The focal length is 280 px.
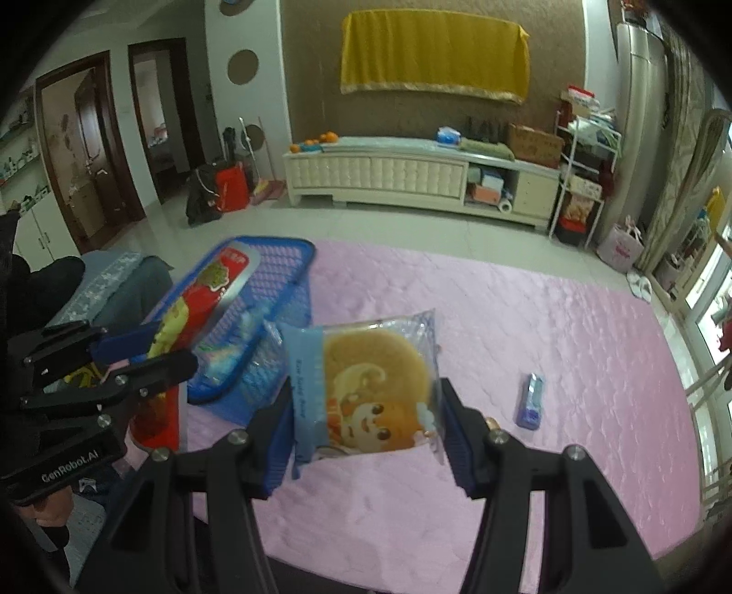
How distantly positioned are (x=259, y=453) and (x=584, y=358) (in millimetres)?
478

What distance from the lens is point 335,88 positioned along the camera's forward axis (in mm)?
1416

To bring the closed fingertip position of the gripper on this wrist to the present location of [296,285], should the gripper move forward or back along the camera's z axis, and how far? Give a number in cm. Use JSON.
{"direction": "forward", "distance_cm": 18.3}

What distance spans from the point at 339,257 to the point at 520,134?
1.397m

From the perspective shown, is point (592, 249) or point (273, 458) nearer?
point (273, 458)

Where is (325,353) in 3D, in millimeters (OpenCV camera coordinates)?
(-16, 16, 103)

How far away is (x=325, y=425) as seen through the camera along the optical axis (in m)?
0.093

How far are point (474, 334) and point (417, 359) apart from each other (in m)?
0.332

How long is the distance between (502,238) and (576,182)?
58.8 cm

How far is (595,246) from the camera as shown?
130.9 cm

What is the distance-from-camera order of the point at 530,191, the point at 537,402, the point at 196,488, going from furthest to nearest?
the point at 530,191
the point at 537,402
the point at 196,488

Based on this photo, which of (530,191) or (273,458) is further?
(530,191)

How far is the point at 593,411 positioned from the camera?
285mm

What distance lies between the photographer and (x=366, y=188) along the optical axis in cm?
157.6

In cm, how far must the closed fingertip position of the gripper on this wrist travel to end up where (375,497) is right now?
20.1

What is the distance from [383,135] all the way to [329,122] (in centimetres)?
39.4

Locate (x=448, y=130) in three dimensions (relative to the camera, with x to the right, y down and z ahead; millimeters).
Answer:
(464, -1038, 1324)

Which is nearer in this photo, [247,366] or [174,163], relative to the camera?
[247,366]

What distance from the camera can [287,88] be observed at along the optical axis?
1.453 metres

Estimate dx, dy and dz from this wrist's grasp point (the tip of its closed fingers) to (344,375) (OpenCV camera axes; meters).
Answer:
(-0.010, -0.013, -0.029)

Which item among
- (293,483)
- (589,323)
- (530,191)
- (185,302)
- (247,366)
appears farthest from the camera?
(530,191)

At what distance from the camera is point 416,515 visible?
231 millimetres

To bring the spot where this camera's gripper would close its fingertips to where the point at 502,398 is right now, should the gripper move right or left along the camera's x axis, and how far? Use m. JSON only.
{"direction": "right", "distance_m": 0.175}

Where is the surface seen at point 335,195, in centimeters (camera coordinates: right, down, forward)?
(-20.2, -72.7, 164.9)

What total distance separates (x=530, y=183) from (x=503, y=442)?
1.686 meters

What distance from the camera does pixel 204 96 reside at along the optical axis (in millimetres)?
2086

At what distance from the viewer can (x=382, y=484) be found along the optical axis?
0.850 feet
